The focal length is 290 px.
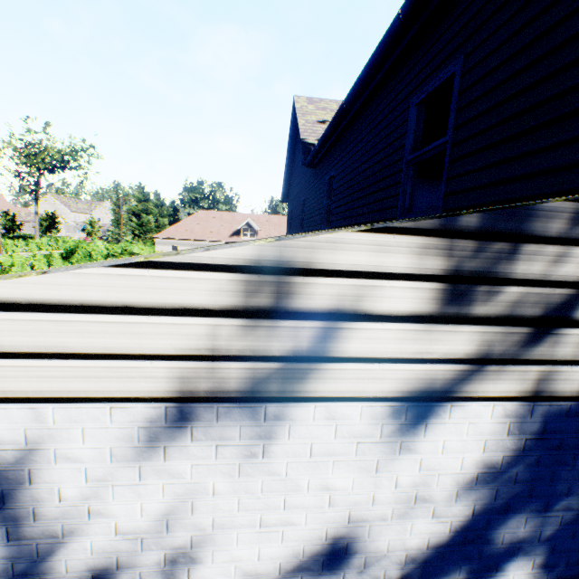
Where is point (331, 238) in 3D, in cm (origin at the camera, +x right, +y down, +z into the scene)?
(15, -18, 101)

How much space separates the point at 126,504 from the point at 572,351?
1876mm

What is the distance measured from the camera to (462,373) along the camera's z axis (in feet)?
3.80

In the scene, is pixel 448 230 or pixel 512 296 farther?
pixel 512 296

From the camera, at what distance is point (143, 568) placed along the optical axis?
116 centimetres

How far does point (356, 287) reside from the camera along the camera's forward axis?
105 cm

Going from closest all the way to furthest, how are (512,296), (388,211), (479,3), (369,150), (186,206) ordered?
(512,296) < (479,3) < (388,211) < (369,150) < (186,206)

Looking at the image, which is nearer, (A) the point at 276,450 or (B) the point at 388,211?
(A) the point at 276,450

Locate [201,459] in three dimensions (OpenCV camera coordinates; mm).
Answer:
(-336, 645, 1102)

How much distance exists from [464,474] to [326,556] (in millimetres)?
692

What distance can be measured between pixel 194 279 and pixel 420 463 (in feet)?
3.87

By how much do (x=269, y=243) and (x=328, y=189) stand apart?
8476mm

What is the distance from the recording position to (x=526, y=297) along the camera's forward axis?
113cm

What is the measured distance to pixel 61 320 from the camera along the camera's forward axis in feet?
3.15

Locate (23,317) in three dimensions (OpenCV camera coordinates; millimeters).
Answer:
(-869, 93, 948)

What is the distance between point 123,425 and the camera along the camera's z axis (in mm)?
1046

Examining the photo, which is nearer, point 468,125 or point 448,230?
point 448,230

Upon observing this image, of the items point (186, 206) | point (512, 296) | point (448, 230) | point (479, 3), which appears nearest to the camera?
point (448, 230)

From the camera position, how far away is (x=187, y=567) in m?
1.18

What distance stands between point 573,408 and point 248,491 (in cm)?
142

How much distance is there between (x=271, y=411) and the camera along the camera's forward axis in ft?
3.60

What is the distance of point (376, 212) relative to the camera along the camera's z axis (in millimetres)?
4949

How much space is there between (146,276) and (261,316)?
0.41 metres
